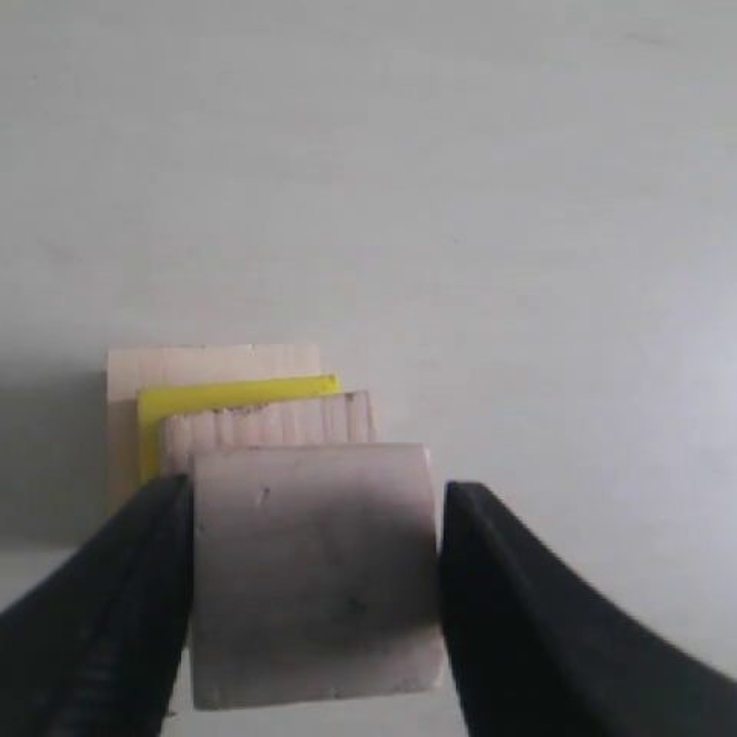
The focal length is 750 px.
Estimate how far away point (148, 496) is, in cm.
10.7
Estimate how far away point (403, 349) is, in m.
0.39
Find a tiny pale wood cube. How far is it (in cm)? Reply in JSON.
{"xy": [335, 545], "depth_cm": 9.3}
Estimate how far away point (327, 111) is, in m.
0.40
